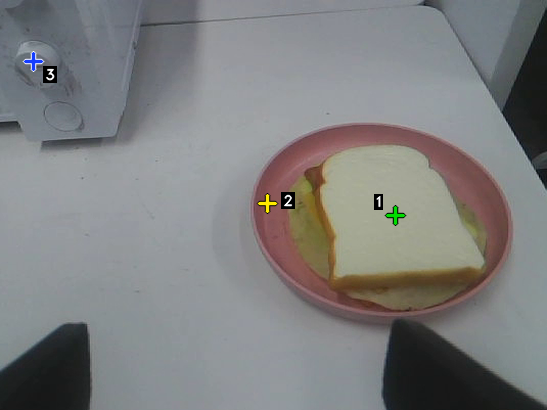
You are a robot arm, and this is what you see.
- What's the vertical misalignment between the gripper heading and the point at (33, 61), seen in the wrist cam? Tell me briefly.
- A correction of 46 mm up.
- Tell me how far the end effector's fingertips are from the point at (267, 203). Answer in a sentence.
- The fingertips are 337 mm from the point at (267, 203).
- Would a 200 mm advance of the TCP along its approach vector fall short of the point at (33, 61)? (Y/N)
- Y
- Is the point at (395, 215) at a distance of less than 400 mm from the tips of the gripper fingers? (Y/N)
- Y
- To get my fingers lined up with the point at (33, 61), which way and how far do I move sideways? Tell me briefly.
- Just about 166 mm left.
